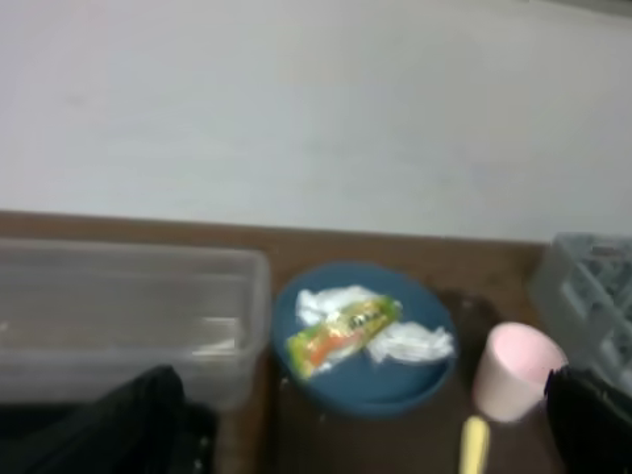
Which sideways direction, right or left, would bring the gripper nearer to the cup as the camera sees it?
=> right
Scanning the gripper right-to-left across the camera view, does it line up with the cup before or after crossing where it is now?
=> before
